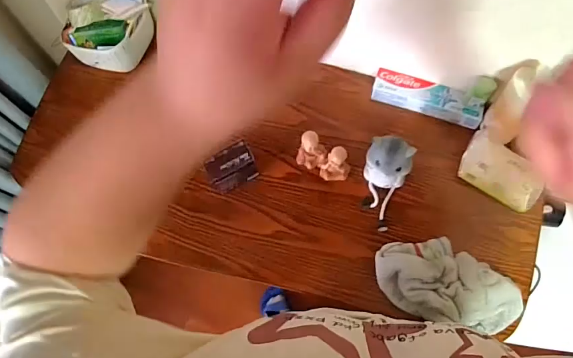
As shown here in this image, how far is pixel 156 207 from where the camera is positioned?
249mm

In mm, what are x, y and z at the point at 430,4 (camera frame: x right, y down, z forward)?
(196, -251, 518)

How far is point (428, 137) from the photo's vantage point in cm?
70.2

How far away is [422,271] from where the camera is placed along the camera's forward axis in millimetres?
598

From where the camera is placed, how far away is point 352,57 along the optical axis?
2.439ft

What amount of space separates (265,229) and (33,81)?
2.277ft

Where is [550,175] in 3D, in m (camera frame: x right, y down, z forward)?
(0.144, -0.001, 0.191)

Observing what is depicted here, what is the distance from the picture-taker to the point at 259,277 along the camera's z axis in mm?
673

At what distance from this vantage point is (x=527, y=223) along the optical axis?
626 mm

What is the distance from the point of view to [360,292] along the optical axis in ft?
2.127

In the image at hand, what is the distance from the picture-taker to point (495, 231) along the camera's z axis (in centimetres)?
63.3

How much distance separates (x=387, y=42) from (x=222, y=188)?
0.383m

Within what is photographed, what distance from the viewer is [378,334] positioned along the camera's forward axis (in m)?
0.338

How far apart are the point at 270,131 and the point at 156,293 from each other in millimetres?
985

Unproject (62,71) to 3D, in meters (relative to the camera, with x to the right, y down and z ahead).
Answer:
(-0.542, -0.235, 0.833)
